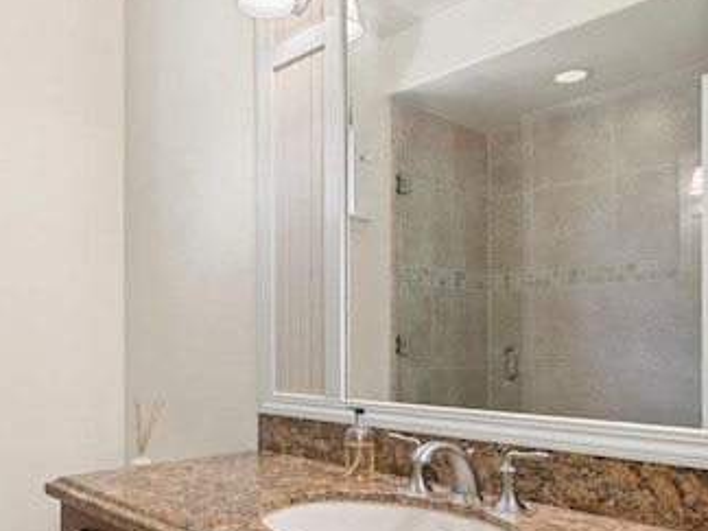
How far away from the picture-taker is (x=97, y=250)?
89.6 inches

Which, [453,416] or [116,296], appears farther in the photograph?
[116,296]

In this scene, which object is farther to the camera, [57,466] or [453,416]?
[57,466]

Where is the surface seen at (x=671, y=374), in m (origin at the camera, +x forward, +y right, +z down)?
(1.12, 0.51, 0.18)

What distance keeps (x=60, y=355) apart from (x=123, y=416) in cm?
32

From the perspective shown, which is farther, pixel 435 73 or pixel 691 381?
pixel 435 73

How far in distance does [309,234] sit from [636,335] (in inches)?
32.1

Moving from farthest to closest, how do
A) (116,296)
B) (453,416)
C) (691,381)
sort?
(116,296) > (453,416) > (691,381)

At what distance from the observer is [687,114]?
3.82 feet

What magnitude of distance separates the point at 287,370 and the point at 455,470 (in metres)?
0.61

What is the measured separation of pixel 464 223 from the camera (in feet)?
4.81

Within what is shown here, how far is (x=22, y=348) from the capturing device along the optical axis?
6.70 feet

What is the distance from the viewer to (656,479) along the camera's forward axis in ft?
3.51

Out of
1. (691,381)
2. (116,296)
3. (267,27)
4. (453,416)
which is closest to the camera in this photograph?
(691,381)

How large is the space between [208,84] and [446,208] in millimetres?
930

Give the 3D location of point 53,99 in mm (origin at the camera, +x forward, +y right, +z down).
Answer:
(2210, -1004, -547)

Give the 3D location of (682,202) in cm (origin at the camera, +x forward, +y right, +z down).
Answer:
(115, 52, -9)

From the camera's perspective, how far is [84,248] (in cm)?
224

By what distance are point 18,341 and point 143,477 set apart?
3.24ft

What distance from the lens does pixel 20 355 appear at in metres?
2.04

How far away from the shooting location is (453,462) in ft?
4.03

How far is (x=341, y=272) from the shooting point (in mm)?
1631

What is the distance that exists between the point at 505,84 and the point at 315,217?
54cm
